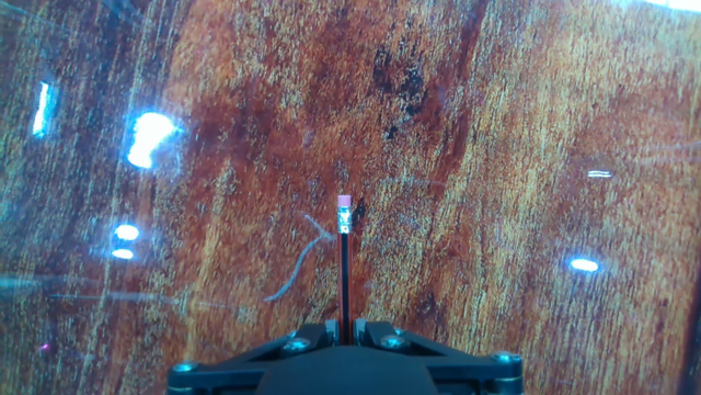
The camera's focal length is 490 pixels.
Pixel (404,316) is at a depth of 0.31 m.
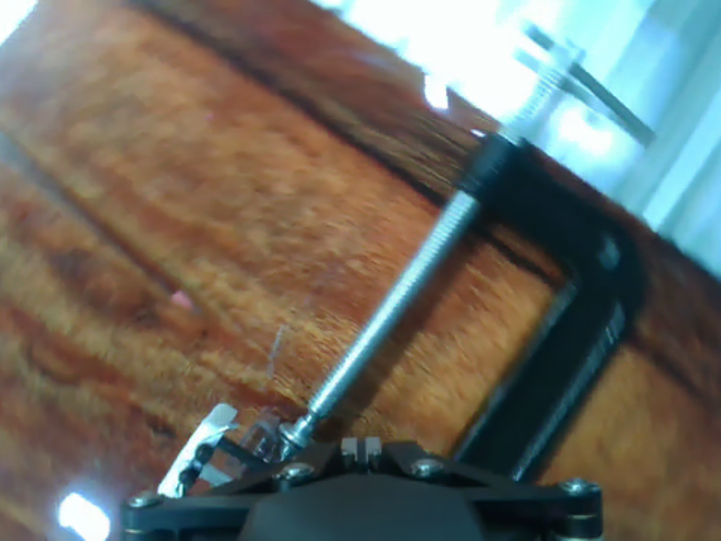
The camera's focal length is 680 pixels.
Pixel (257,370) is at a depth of 0.41 m.
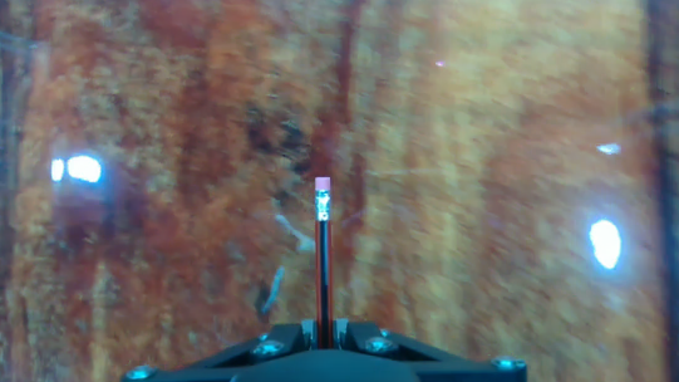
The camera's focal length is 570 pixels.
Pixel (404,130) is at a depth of 0.30 m.
